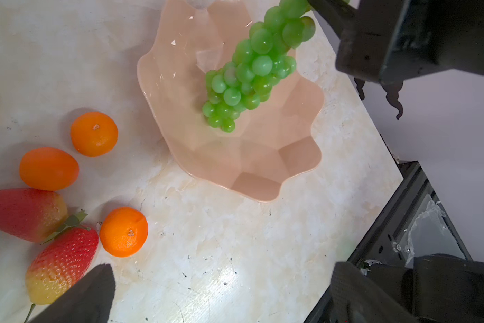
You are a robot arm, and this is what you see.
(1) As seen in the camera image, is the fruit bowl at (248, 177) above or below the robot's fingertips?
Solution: Above
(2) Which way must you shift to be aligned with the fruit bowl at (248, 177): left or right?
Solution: Right
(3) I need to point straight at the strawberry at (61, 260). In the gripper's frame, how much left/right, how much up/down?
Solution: Left 0.129 meters, then down 0.075 meters
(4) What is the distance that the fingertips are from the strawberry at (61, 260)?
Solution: About 0.163 meters
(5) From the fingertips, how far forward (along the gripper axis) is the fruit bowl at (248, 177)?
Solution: About 0.170 meters
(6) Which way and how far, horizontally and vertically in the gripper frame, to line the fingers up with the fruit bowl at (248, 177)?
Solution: Right 0.035 meters, then down 0.068 meters
